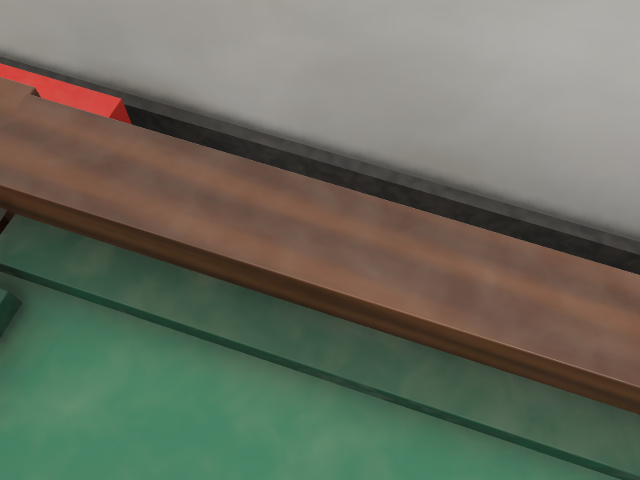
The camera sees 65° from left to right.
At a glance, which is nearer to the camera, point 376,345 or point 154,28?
point 376,345

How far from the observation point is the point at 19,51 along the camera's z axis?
1.481 meters

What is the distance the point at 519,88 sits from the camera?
105.9cm

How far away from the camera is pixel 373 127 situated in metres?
1.293

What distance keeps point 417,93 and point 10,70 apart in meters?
0.955

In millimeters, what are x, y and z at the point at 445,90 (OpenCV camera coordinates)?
(281, -334, 1122)

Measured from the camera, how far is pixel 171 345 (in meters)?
0.465

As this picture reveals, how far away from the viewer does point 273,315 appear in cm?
44.8

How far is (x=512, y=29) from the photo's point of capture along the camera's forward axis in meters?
0.953

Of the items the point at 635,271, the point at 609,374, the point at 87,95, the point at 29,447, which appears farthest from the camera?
the point at 635,271

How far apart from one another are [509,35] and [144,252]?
0.832 m

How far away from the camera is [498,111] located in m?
1.127

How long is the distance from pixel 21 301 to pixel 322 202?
0.970 feet

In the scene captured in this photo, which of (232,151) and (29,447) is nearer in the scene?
(29,447)

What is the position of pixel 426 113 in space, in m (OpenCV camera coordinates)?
(0.254, -0.302, 1.197)

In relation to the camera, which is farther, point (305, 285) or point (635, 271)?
point (635, 271)

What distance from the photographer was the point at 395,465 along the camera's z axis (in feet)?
1.402

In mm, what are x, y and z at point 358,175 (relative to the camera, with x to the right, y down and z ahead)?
(106, -178, 1384)

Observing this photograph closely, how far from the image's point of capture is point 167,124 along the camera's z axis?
1458 millimetres

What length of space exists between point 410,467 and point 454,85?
888 millimetres

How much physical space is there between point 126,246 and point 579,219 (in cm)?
124.7

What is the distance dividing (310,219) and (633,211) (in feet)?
3.772

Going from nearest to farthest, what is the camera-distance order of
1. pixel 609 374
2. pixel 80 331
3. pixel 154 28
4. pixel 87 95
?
pixel 609 374
pixel 80 331
pixel 87 95
pixel 154 28
